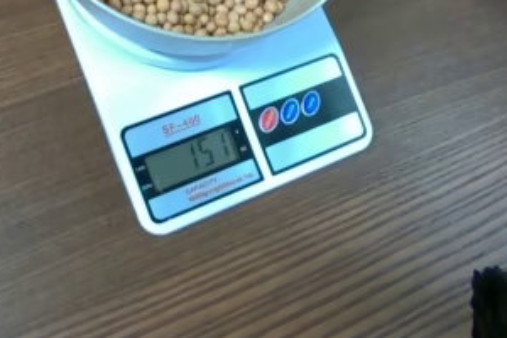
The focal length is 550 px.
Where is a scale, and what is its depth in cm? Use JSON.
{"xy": [225, 124], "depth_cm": 31.6}
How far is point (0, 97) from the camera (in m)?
0.311
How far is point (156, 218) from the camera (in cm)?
29.7
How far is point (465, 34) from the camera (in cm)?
39.4
